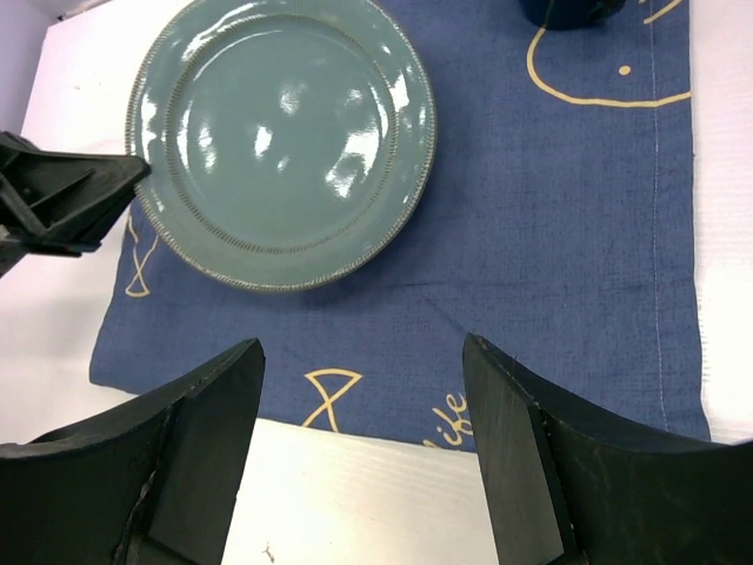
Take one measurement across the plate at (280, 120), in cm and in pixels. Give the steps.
True span: about 21.9 cm
Edges: (127, 145), (434, 145)
Span in the image = 434 - 127 = 307 px
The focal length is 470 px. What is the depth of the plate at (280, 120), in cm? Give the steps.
Depth = focal length * true span / span in the image = 470 * 21.9 / 307 = 33.5 cm
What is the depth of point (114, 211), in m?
0.338
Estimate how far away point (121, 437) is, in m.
0.072
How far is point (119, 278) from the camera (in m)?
0.502
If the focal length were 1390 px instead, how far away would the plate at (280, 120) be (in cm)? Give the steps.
Depth = focal length * true span / span in the image = 1390 * 21.9 / 307 = 99.2 cm
